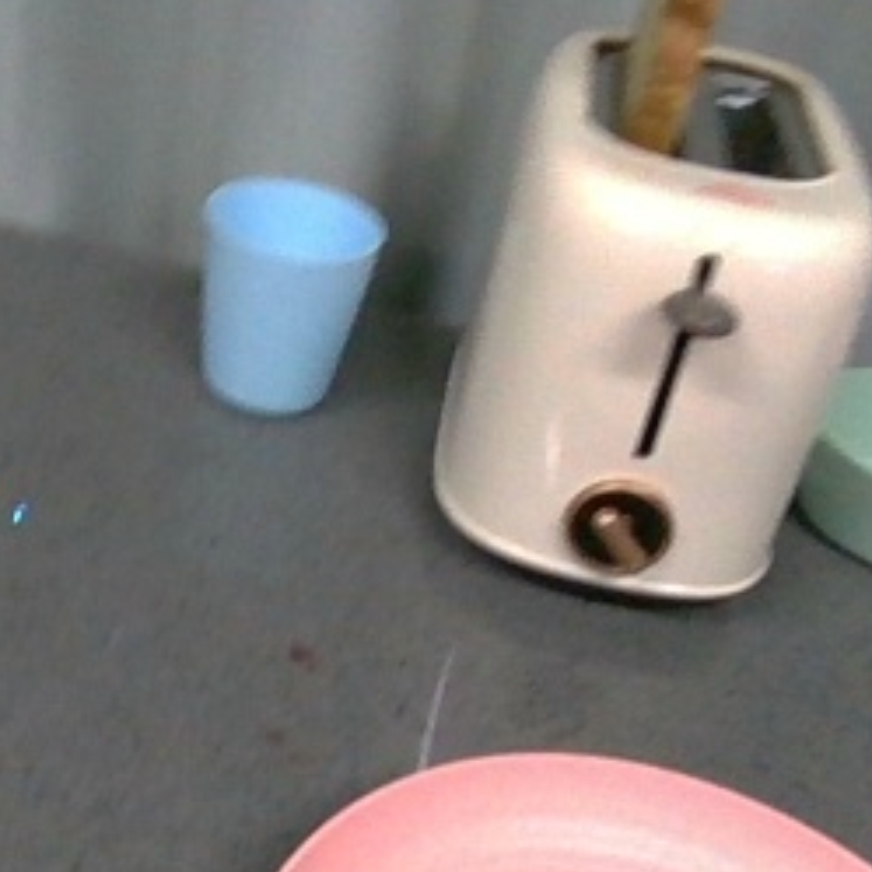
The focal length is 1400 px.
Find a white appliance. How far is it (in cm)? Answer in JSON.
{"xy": [660, 337], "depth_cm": 47.7}
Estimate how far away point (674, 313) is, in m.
0.456
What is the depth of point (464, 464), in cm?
55.8
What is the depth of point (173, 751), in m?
0.462
